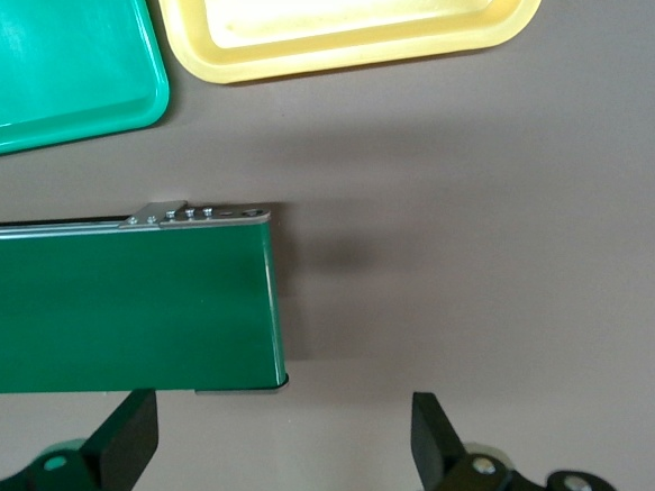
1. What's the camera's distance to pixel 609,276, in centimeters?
40.4 cm.
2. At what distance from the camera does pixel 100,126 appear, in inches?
13.4 in.
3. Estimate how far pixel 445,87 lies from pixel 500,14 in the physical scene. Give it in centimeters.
6.1 cm.
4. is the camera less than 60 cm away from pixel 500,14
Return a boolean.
True
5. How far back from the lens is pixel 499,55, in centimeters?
33.7 cm.
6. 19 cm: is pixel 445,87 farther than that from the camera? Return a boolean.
True
